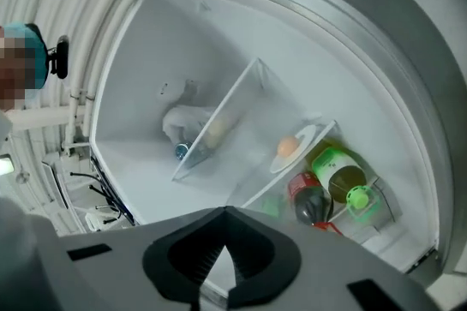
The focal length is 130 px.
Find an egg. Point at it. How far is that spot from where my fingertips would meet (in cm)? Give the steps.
Where the fingertips would meet: pixel (217, 208), depth ≈ 10.7 cm
Egg: pixel (289, 144), depth ≈ 28.3 cm
Forward = object depth − fingertip depth = 28.3 − 10.7 = 17.6 cm
Right of the fingertips ≈ 15.4 cm
Down from the fingertips ≈ -6.0 cm
Total distance = √(forward² + right² + down²) = √(17.6² + 15.4² + (-6.0)²) = 24.1 cm
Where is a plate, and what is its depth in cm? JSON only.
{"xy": [308, 138], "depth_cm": 25.5}
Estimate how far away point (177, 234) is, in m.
0.06
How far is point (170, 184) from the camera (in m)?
0.37
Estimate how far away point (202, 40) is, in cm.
32.4
